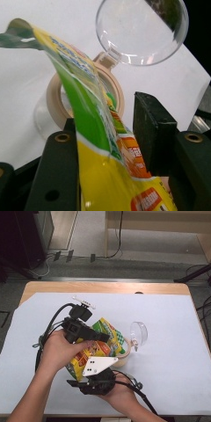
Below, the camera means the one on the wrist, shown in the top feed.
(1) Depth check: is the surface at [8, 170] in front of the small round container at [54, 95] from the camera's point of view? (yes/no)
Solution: Yes.
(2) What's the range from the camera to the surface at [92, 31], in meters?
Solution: Around 0.336 m.
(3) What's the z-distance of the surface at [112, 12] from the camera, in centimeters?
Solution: 16.9 cm or so.
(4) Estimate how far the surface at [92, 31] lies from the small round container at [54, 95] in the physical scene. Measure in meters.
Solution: It's about 0.207 m.
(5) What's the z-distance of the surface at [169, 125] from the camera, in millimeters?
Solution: The surface at [169, 125] sits about 78 mm away.
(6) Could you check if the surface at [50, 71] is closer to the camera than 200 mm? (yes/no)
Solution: No.
